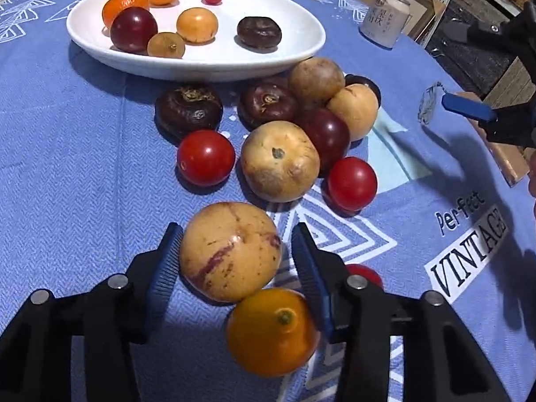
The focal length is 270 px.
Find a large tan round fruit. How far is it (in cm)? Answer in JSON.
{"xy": [231, 246], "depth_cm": 10.0}
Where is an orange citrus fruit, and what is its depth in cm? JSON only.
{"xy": [271, 331], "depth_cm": 8.1}
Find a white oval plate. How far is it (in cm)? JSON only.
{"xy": [303, 28], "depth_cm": 26.7}
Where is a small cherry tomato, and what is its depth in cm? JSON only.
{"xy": [204, 154], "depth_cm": 13.7}
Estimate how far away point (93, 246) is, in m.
0.117
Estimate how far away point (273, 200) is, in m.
0.142
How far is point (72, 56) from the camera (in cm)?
20.9
